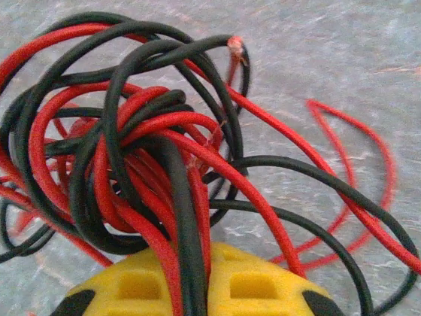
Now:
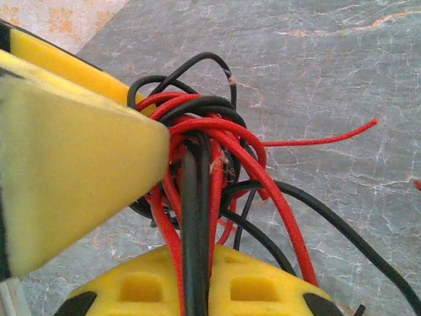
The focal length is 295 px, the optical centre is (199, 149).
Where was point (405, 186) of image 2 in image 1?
[359, 163]
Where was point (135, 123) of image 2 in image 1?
moved
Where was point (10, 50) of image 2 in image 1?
out of view
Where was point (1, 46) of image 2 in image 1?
out of view
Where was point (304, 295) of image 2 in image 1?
on the gripper
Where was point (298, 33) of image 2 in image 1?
out of view
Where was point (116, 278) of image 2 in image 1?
on the gripper
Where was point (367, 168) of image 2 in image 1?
[320, 138]
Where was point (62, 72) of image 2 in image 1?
out of view
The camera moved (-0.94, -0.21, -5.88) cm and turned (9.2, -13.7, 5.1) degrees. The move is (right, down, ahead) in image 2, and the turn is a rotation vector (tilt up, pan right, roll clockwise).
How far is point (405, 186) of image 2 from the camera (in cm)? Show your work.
Same point in image 1: (359, 163)
Lens distortion: small
Corrected for the turn = (359, 163) rotated by (-9.2, 13.7, -5.1) degrees = (474, 198)
Disparity in x = 474 - 405 = 69 px
Pixels from centre = 474 - 199 = 275 px
Depth = (focal length * move right - pixels from centre * move ahead) / disparity = (295 * (-0.94) - 275 * (-5.88)) / 69 = (-277.3 - (-1617)) / 69 = 1339.7 / 69 = 19.4 cm
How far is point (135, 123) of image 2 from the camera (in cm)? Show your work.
Same point in image 1: it moved, so can't triangulate
Depth by eye ~ 6.4 cm
